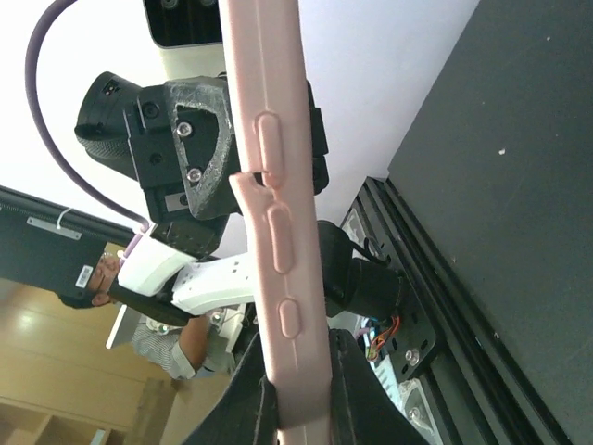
Q1. Depth estimate for the spot at [86, 386], please.
[A] 50 centimeters
[B] 160 centimeters
[C] 284 centimeters
[D] 90 centimeters
A1. [C] 284 centimeters

Q2. Given the spot at [79, 409] and the spot at [214, 277], return the one closer to the camera.
[A] the spot at [79, 409]
[B] the spot at [214, 277]
A2. [B] the spot at [214, 277]

Q3. Now find how far the spot at [54, 124] is from the spot at [86, 386].
[A] 104 centimeters
[B] 174 centimeters
[C] 63 centimeters
[D] 290 centimeters
A3. [D] 290 centimeters

Q4. does the spot at [147, 341] sit further than 60 centimeters away from the lens
[A] No
[B] Yes
A4. [B] Yes

Q5. Give the depth of the spot at [54, 124] relative to the camera.
[A] 65 centimeters
[B] 44 centimeters
A5. [A] 65 centimeters

Q6. Relative to the camera, is the spot at [591, 242] nearer than the spot at [242, 228]?
[A] Yes
[B] No
A6. [A] Yes

